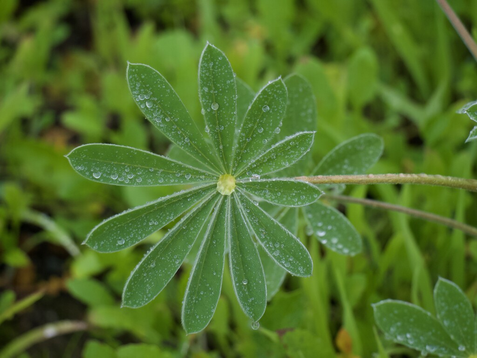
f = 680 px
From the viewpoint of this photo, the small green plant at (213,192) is 18.2 cm away.
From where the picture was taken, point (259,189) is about 17.7 cm away.
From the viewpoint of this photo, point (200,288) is 17.8 cm away.
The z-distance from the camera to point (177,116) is 17.8 cm.
